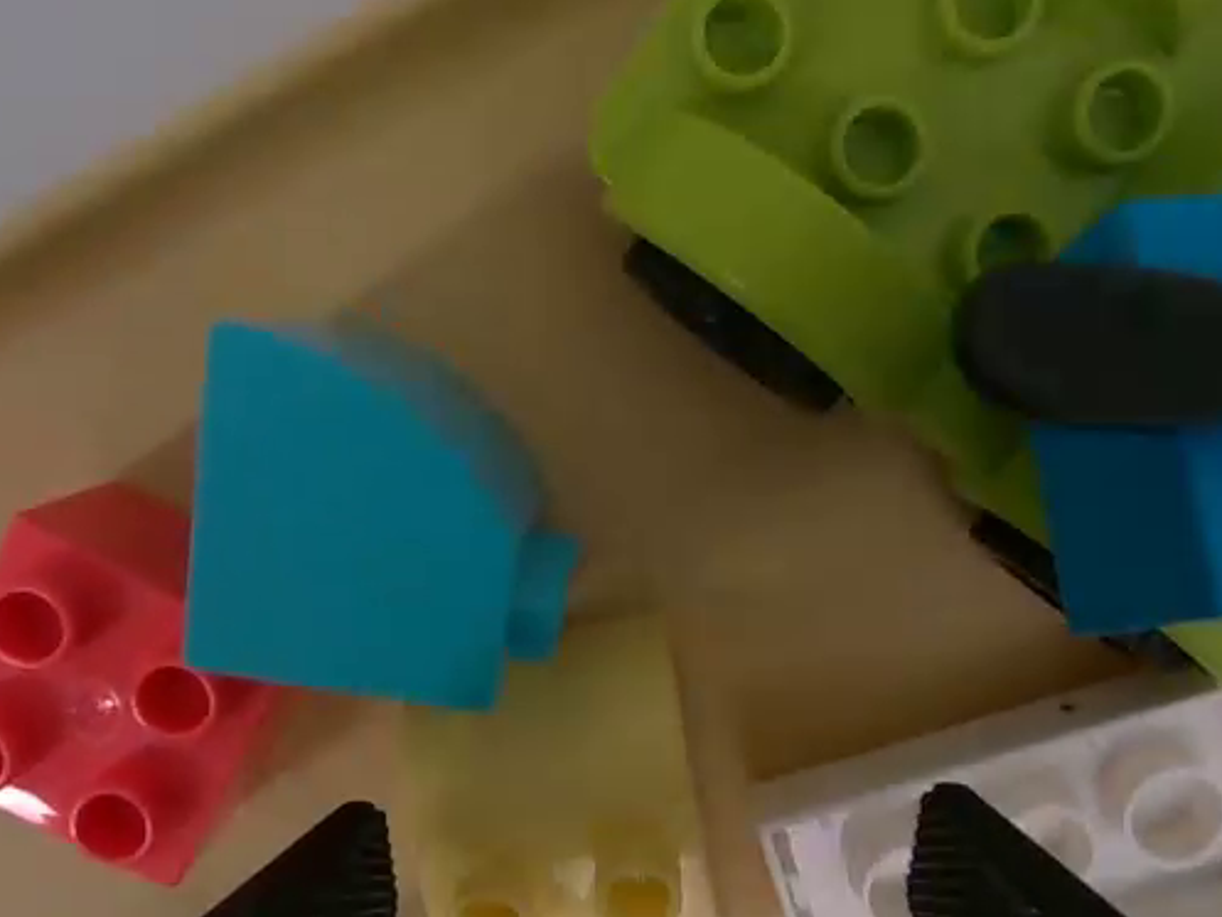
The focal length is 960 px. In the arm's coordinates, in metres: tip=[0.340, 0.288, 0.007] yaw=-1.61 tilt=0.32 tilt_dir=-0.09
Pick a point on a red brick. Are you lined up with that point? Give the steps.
Red brick: pixel (87, 687)
Going straight down, the gripper lands at: (650, 789)
Error right in the image ≈ -0.061 m
Error up in the image ≈ 0.014 m
Image right, in the arm's axes = (cos(yaw), sin(yaw)) = (cos(-1.61), sin(-1.61)) = (-0.039, -0.999)
Image up, in the arm's axes = (-sin(yaw), cos(yaw)) = (0.999, -0.039)
Move = error right × image right + error up × image up = -0.061 × (-0.039, -0.999) + 0.014 × (0.999, -0.039) = (0.016, 0.060) m
New position = tip + move = (0.340, 0.288) + (0.016, 0.060) = (0.356, 0.348) m
Length of the move = √(0.016² + 0.060²) = 0.062 m
Lined up (within 0.02 m)? 0.062 ≥ 0.02, so no
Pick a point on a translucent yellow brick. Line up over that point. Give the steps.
Translucent yellow brick: pixel (564, 859)
Going straight down, the gripper lands at: (650, 789)
Error right in the image ≈ -0.010 m
Error up in the image ≈ -0.008 m
Image right, in the arm's axes = (cos(yaw), sin(yaw)) = (cos(-1.61), sin(-1.61)) = (-0.039, -0.999)
Image up, in the arm's axes = (-sin(yaw), cos(yaw)) = (0.999, -0.039)
Move = error right × image right + error up × image up = -0.010 × (-0.039, -0.999) + (-0.008) × (0.999, -0.039) = (-0.008, 0.010) m
New position = tip + move = (0.340, 0.288) + (-0.008, 0.010) = (0.332, 0.298) m
Length of the move = √((-0.008)² + 0.010²) = 0.013 m
Lined up to begin with (within 0.02 m)? 0.013 < 0.02, so yes
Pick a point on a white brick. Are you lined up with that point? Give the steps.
White brick: pixel (1070, 822)
Going straight down, the gripper lands at: (650, 789)
Error right in the image ≈ 0.051 m
Error up in the image ≈ -0.009 m
Image right, in the arm's axes = (cos(yaw), sin(yaw)) = (cos(-1.61), sin(-1.61)) = (-0.039, -0.999)
Image up, in the arm's axes = (-sin(yaw), cos(yaw)) = (0.999, -0.039)
Move = error right × image right + error up × image up = 0.051 × (-0.039, -0.999) + (-0.009) × (0.999, -0.039) = (-0.011, -0.051) m
New position = tip + move = (0.340, 0.288) + (-0.011, -0.051) = (0.329, 0.237) m
Length of the move = √((-0.011)² + (-0.051)²) = 0.052 m
Lined up (within 0.02 m)? 0.052 ≥ 0.02, so no
